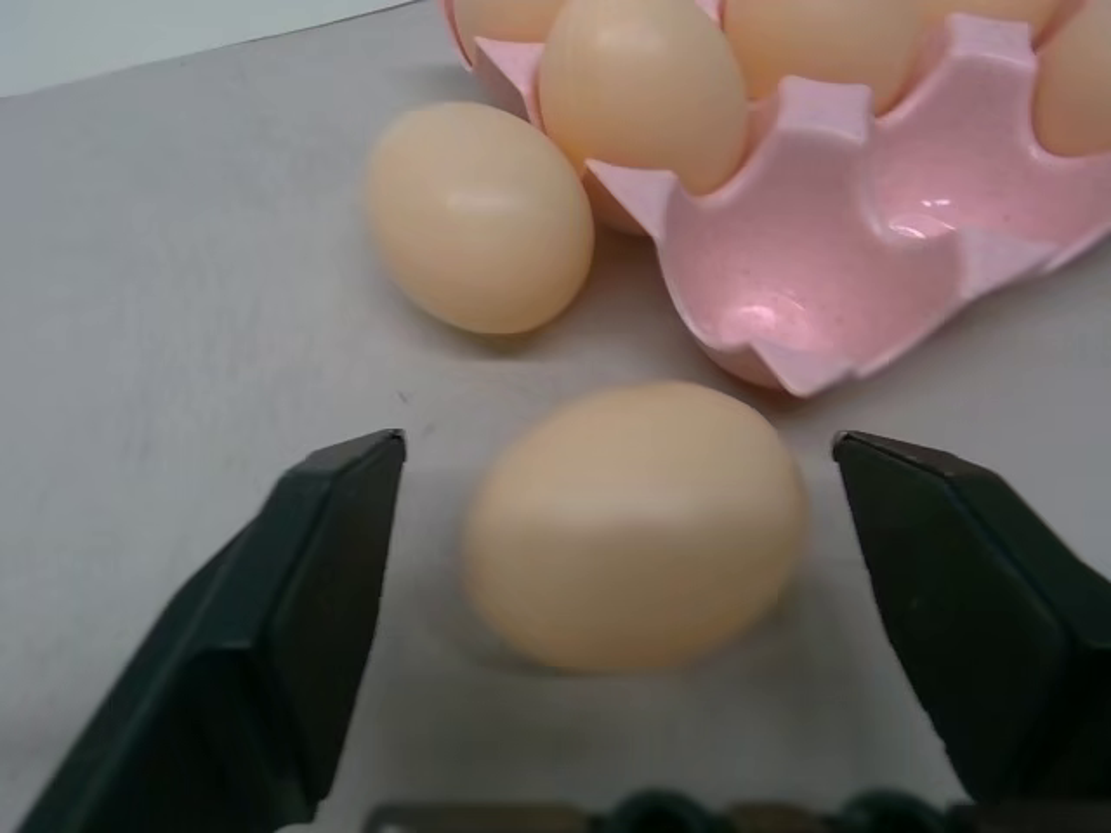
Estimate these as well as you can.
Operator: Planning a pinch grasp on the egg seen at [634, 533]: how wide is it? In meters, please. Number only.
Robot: 0.048
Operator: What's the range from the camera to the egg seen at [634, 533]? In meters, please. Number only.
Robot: 0.086
